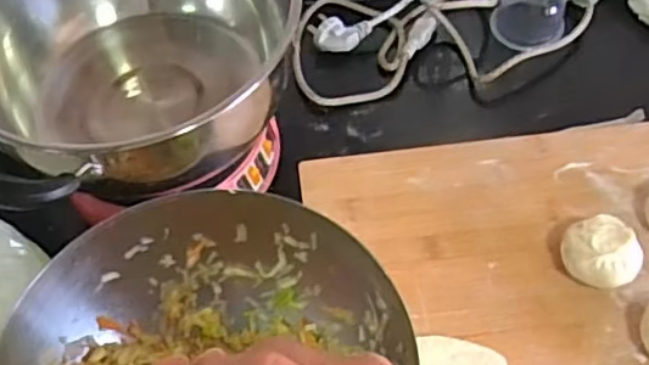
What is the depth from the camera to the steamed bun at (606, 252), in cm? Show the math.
Edges: (559, 251), (643, 251)
True span parallel to the image plane: about 6.8 cm
Apparent span = 643 - 559 = 84 px
Focal length: about 710 px
Distance = focal length * true span / apparent span = 710 * 6.8 / 84 = 57.5 cm
